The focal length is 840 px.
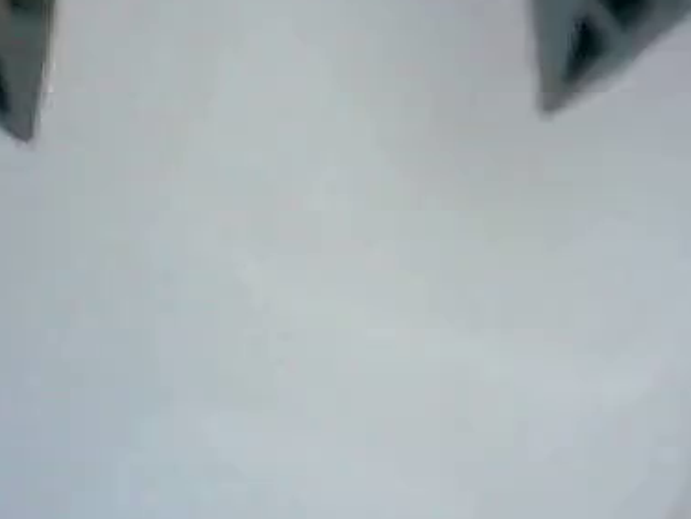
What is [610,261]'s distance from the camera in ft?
0.70

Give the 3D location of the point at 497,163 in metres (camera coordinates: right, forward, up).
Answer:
(0.037, 0.213, 0.024)

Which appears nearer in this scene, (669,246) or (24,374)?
(24,374)

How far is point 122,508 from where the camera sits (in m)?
0.16

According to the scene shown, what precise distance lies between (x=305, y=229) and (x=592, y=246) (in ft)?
0.23

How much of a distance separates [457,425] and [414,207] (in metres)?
0.05

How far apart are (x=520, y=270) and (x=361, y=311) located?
0.136ft

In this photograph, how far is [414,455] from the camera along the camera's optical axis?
181 mm

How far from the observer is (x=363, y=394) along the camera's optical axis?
182 mm

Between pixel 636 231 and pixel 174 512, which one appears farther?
pixel 636 231

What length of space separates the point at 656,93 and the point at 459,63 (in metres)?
0.06

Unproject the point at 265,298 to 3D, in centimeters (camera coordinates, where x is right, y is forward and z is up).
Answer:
(-1.7, 18.2, -0.8)

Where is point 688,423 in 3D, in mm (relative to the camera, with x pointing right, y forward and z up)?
(77, 205, -38)

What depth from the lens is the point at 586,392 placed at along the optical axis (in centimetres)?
19.9

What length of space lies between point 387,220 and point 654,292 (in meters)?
0.07

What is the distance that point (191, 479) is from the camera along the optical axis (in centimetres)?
16.3

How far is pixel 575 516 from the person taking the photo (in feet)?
0.62

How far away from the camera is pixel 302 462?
6.77 inches

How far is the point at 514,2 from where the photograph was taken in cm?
23.3

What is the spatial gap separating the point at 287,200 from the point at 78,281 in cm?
5.1
